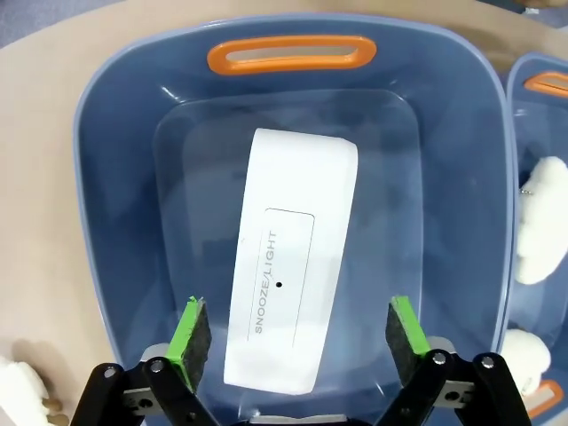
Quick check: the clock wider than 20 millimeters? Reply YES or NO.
YES
